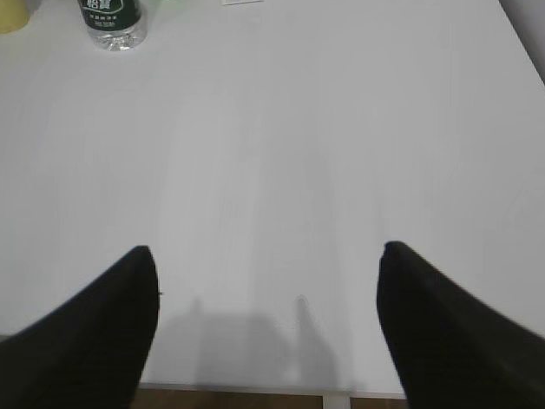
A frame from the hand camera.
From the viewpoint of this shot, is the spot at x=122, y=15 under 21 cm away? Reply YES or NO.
NO

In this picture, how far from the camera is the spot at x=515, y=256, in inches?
12.2 in

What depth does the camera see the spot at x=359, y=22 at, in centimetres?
46.2 cm

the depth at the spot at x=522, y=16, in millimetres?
485 mm

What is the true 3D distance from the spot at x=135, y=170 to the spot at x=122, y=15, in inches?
6.4 in

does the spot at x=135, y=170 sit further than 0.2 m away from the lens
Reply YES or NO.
YES

